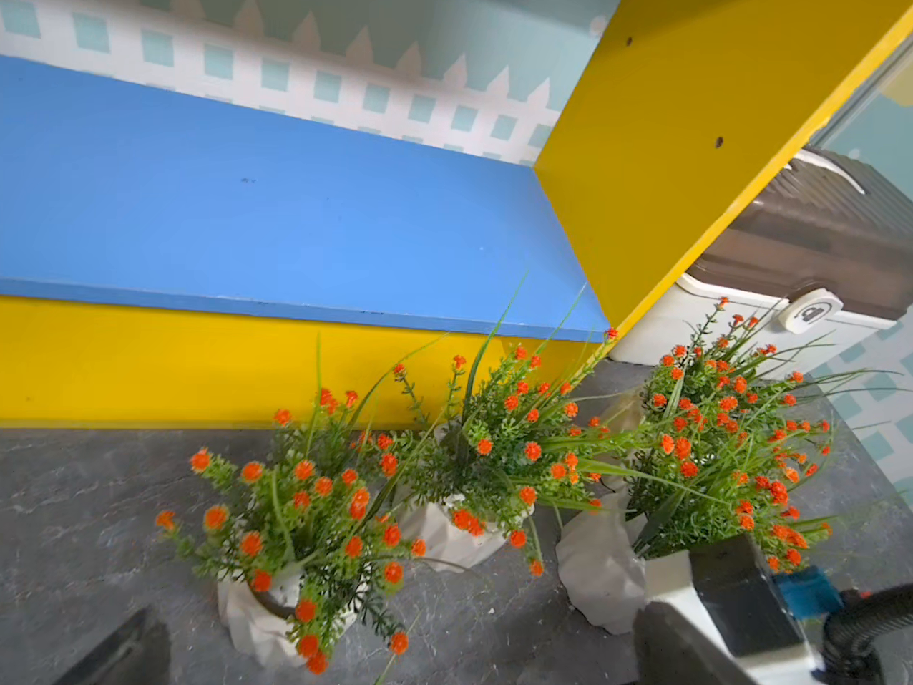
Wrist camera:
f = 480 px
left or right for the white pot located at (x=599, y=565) right
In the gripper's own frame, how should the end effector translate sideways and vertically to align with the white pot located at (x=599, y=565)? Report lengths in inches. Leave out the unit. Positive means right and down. [5.8, 7.6]
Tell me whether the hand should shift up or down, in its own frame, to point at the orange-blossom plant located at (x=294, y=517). down
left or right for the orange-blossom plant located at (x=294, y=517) left
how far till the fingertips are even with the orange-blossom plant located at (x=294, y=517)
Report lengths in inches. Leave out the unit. 3.6
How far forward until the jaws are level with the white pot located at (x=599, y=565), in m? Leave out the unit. 0.191
